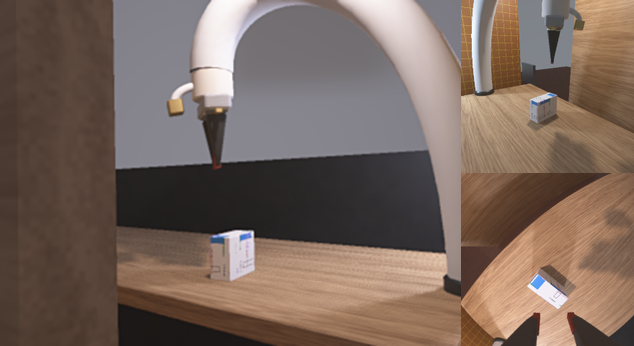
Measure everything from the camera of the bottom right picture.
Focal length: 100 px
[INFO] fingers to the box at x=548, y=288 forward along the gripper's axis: 115mm
